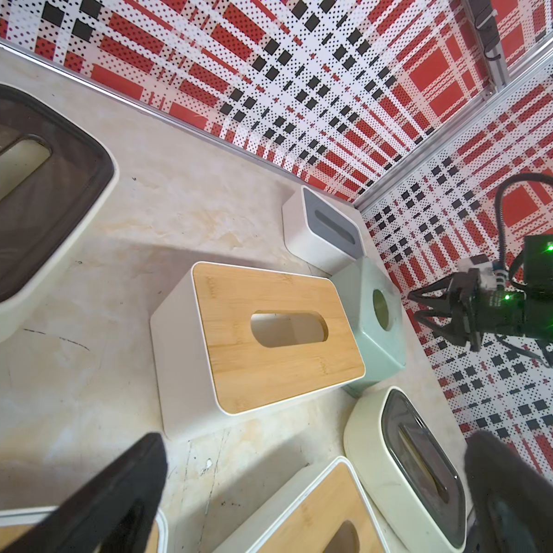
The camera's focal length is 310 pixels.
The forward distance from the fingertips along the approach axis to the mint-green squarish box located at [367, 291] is 14 in.
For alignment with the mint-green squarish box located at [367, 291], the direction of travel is right.
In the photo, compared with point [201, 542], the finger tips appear higher.
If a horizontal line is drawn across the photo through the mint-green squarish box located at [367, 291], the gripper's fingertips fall below it.
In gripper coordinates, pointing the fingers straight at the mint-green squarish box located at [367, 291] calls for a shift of 3 in to the right and 6 in down.
